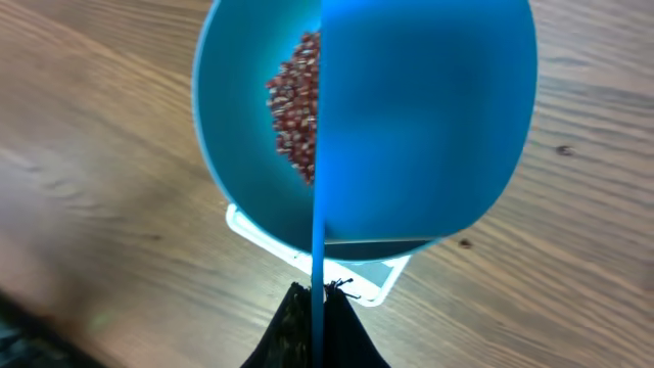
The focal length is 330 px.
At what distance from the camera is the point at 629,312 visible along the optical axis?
0.755 ft

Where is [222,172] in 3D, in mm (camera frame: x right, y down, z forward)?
(-59, -6, 192)

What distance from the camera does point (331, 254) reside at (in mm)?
175

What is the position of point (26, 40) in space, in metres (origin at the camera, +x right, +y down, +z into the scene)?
(-0.317, -0.151, 0.349)

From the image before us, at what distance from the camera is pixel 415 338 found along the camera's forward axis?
0.28 m

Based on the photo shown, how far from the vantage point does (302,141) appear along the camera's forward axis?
222mm

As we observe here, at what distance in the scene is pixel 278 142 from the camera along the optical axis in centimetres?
22.9

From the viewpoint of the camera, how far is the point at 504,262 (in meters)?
0.25

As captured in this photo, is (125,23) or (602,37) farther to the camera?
(125,23)

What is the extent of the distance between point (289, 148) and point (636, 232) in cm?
24.0

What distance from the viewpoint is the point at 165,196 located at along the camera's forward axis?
0.33 m

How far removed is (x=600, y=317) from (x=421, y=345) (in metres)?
0.13

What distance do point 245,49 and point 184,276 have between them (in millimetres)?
247

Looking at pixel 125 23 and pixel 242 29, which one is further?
pixel 125 23

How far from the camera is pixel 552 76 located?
218mm

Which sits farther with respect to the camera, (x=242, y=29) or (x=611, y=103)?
(x=611, y=103)

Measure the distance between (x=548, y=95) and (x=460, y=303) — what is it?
6.54 inches

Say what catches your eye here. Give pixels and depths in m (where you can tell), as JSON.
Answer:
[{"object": "bowl", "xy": [241, 152], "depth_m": 0.208}, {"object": "small blue scoop", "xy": [429, 123]}]
